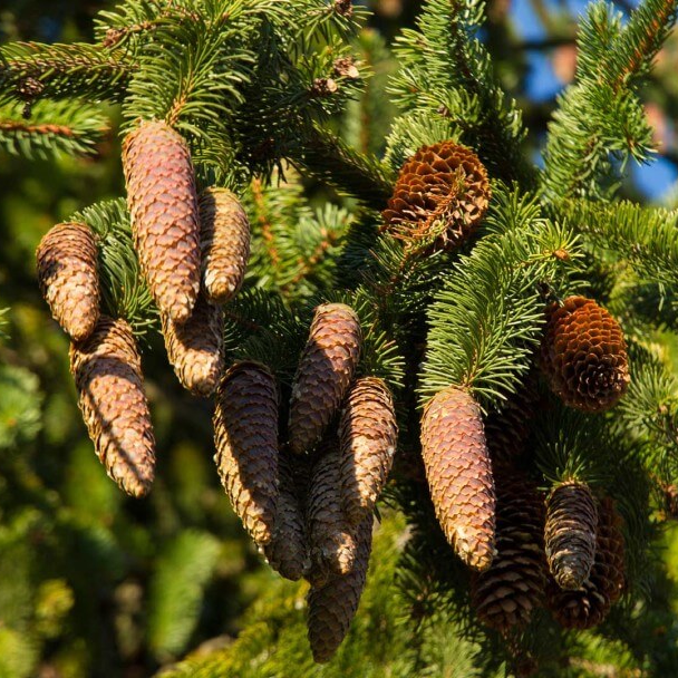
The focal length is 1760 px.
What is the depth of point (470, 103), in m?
1.187
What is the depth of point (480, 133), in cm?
120.7
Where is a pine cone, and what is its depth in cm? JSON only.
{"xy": [165, 214], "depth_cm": 94.5}
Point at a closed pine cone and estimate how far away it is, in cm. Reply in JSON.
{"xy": [459, 476], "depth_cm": 97.0}
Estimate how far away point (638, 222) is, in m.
1.106
